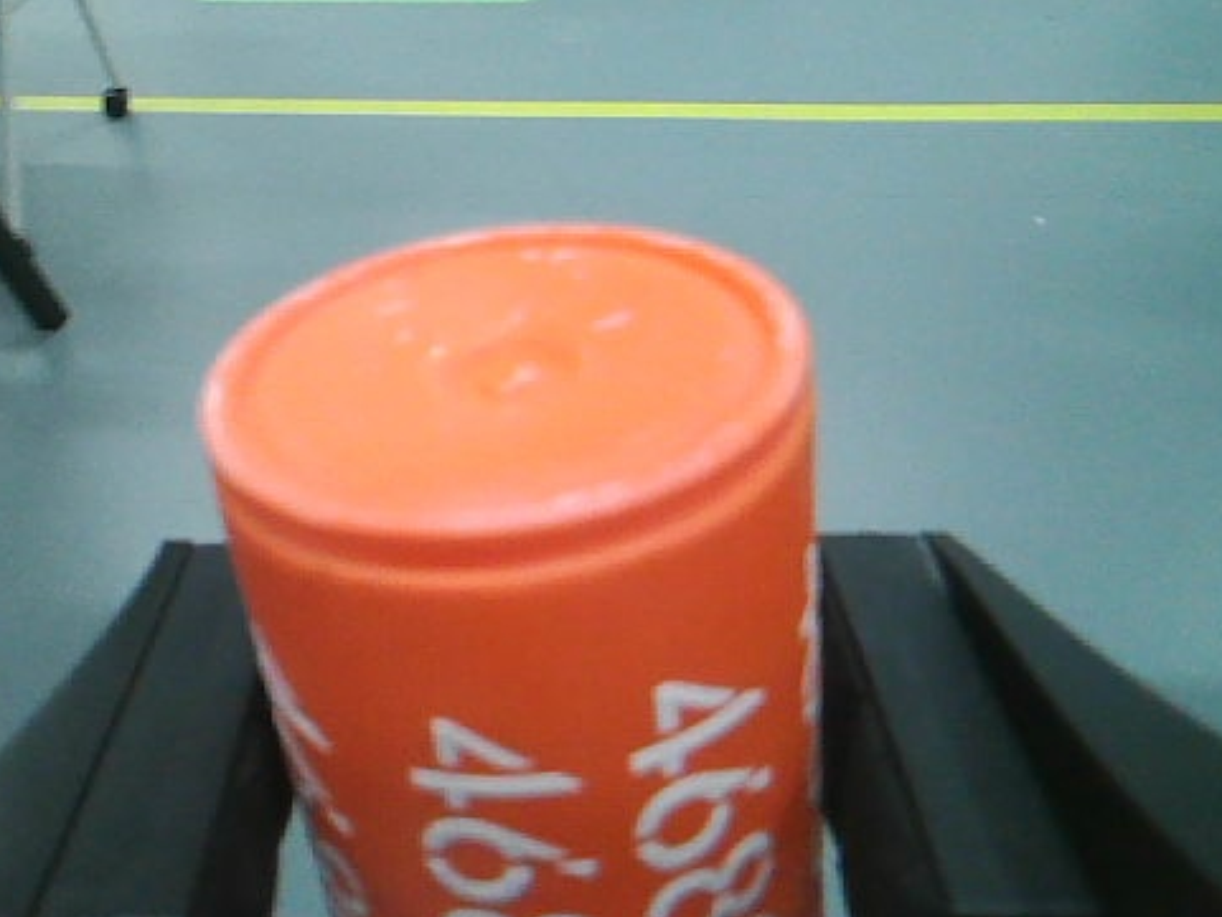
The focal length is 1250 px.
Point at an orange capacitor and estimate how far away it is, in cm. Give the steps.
Pixel: (509, 453)
Edges: (242, 583), (813, 575)
Size in the image = sqrt((813 - 242)^2 + (583 - 575)^2) = 571 px
Actual size ≈ 4.0 cm
Distance from the camera = focal length * actual size / size in the image = 1250 * 4.0 / 571 = 8.8 cm
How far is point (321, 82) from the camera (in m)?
2.457
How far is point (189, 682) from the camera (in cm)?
9.3
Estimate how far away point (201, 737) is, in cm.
8.7
